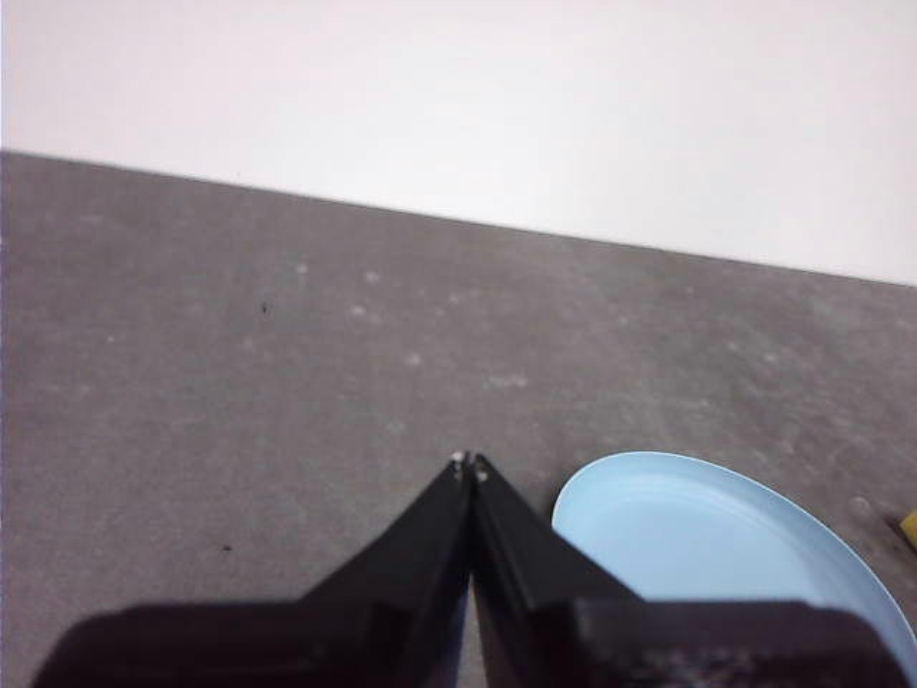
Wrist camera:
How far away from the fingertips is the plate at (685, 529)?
I'd put it at 31.4 cm.
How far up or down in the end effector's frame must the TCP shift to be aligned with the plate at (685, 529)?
It's 17.7 cm down.
